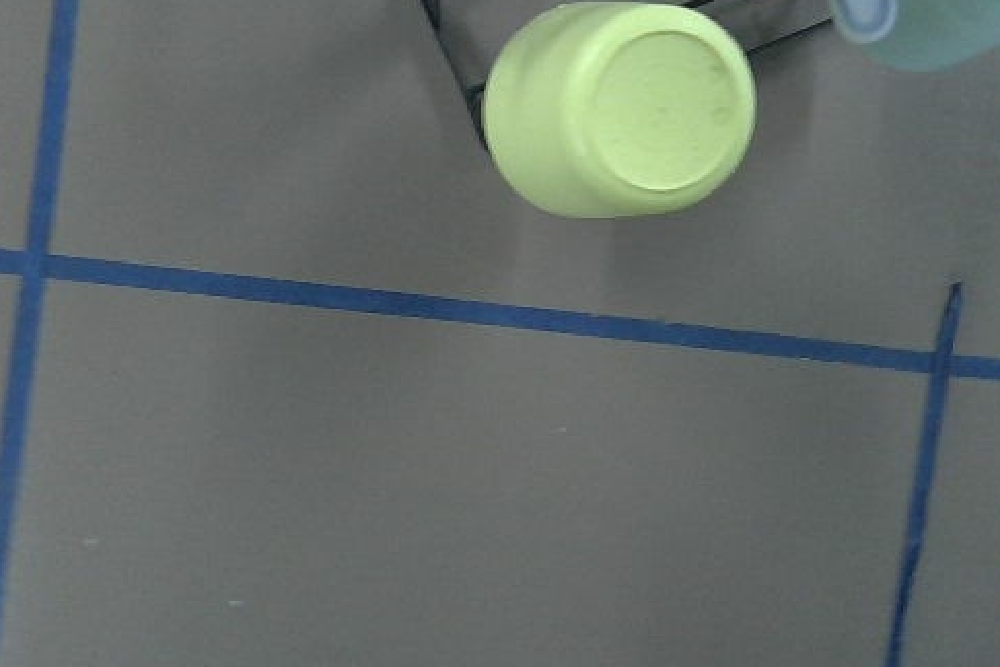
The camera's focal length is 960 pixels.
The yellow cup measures 5.9 cm across.
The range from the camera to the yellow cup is 26.2 cm.
